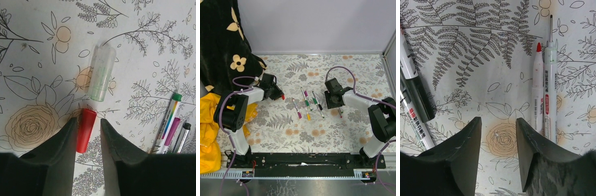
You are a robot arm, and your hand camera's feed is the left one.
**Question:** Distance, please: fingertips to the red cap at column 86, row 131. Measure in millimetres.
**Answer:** Approx. 9 mm.

